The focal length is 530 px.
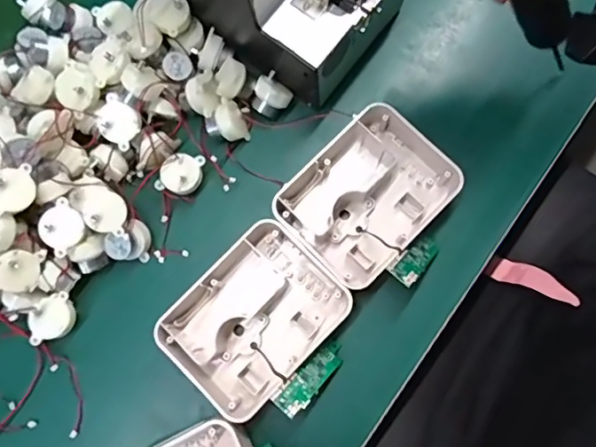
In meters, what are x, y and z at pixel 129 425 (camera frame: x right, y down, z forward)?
(-0.135, 0.162, 0.428)

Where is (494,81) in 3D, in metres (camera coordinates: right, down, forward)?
(0.174, -0.126, 0.458)

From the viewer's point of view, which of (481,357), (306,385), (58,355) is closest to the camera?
(306,385)

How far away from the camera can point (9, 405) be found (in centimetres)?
42.9

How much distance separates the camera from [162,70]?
44.3 centimetres

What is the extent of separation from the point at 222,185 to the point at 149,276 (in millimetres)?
97

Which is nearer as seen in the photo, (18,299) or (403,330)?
(18,299)

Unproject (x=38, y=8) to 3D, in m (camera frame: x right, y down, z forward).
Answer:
(-0.234, -0.194, 0.480)

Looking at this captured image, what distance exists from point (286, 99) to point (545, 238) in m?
0.319

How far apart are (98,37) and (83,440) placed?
0.333m

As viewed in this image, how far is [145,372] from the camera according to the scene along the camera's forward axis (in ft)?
1.422

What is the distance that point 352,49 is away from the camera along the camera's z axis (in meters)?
0.415

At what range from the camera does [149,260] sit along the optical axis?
1.458 feet

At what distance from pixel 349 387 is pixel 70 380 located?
0.229 metres

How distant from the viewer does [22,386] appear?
0.435m

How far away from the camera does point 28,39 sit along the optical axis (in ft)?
1.496

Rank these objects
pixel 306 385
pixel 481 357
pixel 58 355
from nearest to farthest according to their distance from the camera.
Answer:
pixel 306 385 < pixel 58 355 < pixel 481 357

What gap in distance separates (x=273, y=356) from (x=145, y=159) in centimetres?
19.1

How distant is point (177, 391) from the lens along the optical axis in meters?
0.430

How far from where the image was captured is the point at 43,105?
424 millimetres

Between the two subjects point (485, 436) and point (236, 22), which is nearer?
point (236, 22)

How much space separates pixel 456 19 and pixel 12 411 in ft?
1.633
